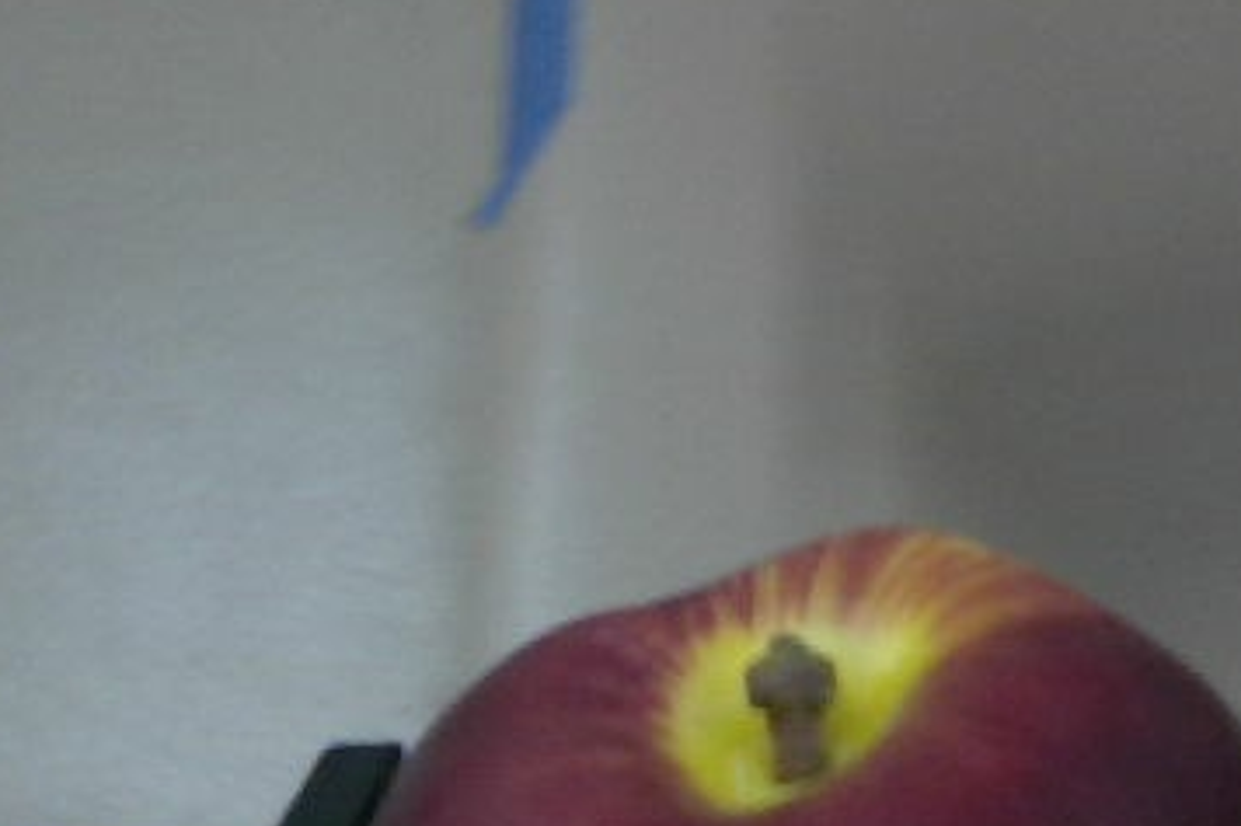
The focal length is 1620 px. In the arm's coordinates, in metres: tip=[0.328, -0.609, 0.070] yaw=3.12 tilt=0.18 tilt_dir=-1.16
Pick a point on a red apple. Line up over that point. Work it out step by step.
Red apple: at (946, 813)
Going straight down, the gripper lands at: (806, 785)
Error right in the picture ≈ 0.011 m
Error up in the picture ≈ 0.012 m
Picture right, in the arm's axes = (cos(yaw), sin(yaw)) = (cos(3.12), sin(3.12)) = (-1.000, 0.022)
Picture up, in the arm's axes = (-sin(yaw), cos(yaw)) = (-0.022, -1.000)
Move = error right × picture right + error up × picture up = 0.011 × (-1.000, 0.022) + 0.012 × (-0.022, -1.000) = (-0.011, -0.012) m
Target = tip + move = (0.328, -0.609) + (-0.011, -0.012) = (0.317, -0.621) m
Distance to move = √((-0.011)² + (-0.012)²) = 0.016 m
Lined up before the move (within 0.02 m)? 0.016 < 0.02, so yes
